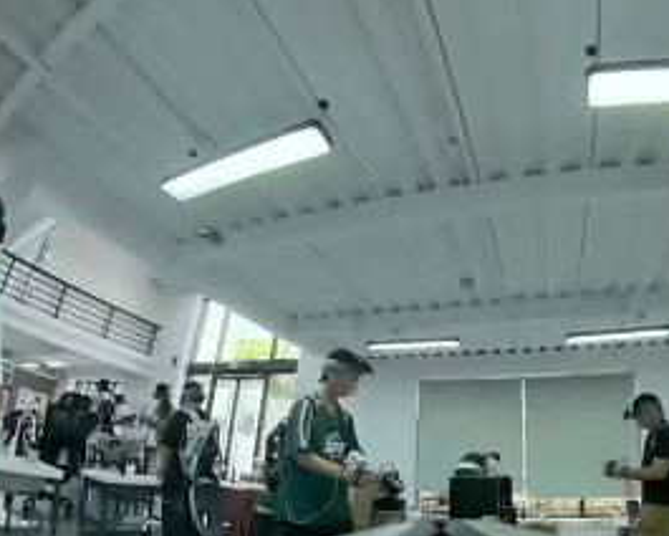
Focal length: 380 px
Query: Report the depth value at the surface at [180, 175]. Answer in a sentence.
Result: I'd say 7.3 ft.
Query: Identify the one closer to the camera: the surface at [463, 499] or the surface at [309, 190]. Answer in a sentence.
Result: The surface at [463, 499] is in front.
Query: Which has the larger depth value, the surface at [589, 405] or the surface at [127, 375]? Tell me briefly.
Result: Probably the surface at [127, 375].
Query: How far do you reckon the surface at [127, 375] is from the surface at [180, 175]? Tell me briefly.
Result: Around 14.3 ft.
